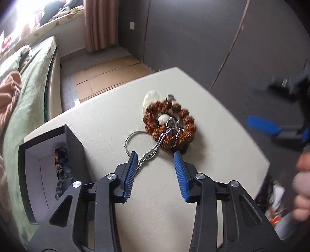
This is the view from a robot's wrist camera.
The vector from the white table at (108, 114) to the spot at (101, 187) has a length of 16 cm.
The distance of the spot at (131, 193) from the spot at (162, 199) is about 4 cm.
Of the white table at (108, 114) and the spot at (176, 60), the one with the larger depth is the spot at (176, 60).
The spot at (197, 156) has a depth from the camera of 18 cm.
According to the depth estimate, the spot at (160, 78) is 28 cm from the camera.
